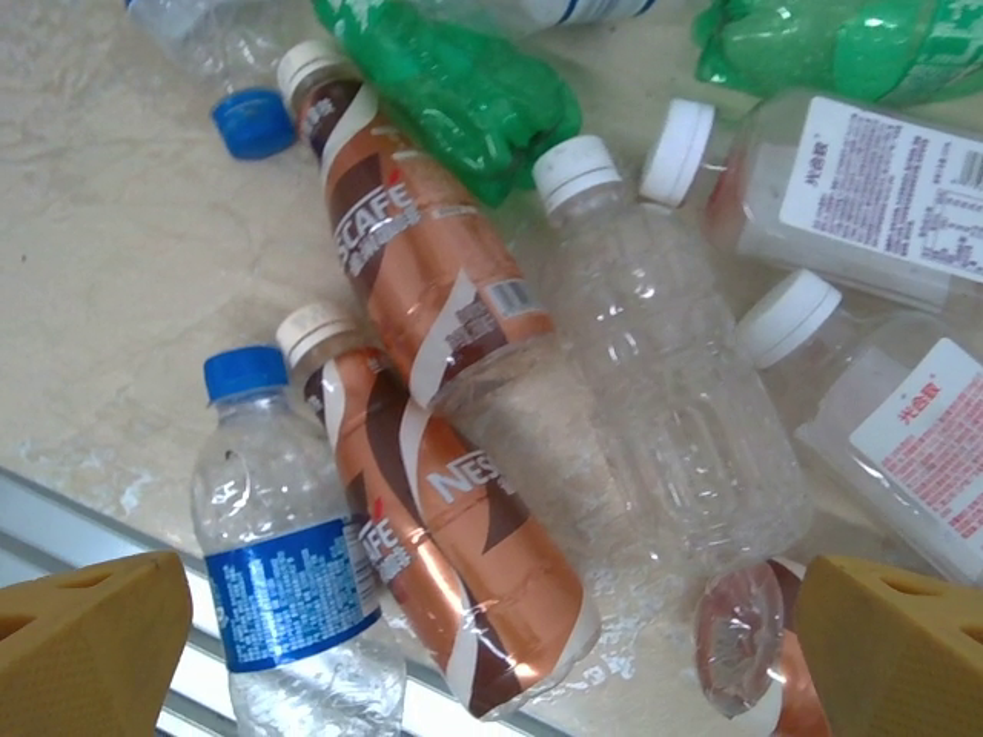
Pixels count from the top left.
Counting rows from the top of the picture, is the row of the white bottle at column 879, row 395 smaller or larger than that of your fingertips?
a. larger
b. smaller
b. smaller
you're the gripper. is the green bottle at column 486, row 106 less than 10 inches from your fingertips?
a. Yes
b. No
a. Yes
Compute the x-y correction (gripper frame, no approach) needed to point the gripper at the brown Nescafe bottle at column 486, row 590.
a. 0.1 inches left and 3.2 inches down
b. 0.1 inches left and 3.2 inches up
a. 0.1 inches left and 3.2 inches down
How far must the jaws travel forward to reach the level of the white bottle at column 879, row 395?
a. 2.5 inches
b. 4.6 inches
b. 4.6 inches
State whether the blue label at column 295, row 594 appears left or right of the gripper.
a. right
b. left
b. left
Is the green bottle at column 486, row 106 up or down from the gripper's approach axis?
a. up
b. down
a. up
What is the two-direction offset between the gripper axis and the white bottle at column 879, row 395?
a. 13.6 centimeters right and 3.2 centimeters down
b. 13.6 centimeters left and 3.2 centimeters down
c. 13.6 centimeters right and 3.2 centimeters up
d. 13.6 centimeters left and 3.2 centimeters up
a. 13.6 centimeters right and 3.2 centimeters down
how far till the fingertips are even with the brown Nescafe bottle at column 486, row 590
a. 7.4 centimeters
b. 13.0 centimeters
a. 7.4 centimeters
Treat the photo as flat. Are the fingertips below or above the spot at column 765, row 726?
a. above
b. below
a. above
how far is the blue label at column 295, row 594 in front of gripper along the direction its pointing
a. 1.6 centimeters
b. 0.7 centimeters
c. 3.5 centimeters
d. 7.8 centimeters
d. 7.8 centimeters
